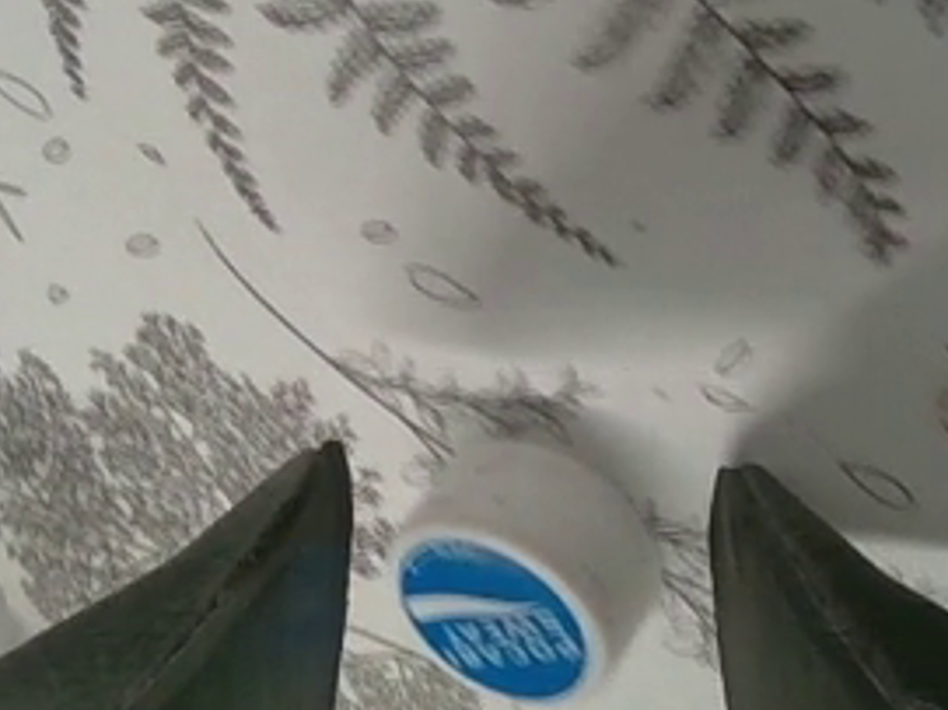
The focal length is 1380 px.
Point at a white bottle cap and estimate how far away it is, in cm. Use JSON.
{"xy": [526, 568], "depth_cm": 15.1}
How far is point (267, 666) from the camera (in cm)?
10.3
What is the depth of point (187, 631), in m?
0.093
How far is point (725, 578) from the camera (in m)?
0.131
